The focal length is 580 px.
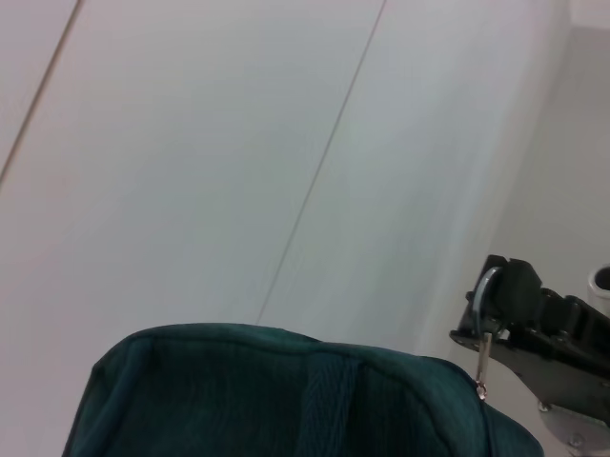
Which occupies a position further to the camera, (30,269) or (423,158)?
(423,158)

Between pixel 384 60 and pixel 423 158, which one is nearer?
pixel 384 60

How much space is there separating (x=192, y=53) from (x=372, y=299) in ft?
1.936

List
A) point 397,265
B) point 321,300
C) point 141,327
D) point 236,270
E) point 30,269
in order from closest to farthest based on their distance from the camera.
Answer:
point 30,269, point 141,327, point 236,270, point 321,300, point 397,265

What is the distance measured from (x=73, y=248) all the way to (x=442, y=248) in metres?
0.856

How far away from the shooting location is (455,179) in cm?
107.7

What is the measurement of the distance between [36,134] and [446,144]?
2.393ft

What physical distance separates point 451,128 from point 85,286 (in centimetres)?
69.0

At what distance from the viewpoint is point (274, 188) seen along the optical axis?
2.035 feet

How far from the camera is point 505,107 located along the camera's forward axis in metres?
1.180

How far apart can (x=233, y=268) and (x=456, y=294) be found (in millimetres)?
877

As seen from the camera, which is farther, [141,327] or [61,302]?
[141,327]

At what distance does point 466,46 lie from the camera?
0.885 meters

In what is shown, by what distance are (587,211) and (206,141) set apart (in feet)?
4.019

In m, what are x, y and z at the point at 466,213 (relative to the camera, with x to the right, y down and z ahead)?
(0.348, -0.038, 1.213)

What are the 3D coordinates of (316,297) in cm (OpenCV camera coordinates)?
(2.4, 9.0, 79.5)

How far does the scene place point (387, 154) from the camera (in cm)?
80.8

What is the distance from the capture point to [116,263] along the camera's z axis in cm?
47.6

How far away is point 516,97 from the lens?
122.1 cm

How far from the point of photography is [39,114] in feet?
1.245

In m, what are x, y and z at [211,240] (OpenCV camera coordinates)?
(-0.086, 0.008, 0.565)

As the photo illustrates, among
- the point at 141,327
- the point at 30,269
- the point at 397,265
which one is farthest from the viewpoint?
the point at 397,265

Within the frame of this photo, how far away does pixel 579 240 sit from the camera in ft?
4.725
